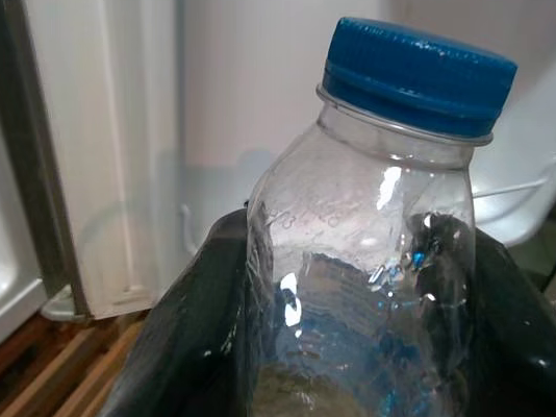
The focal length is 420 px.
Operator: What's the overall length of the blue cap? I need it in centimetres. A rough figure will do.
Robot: 3
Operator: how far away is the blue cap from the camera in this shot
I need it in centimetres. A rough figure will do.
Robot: 6
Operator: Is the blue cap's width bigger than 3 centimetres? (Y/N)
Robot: N
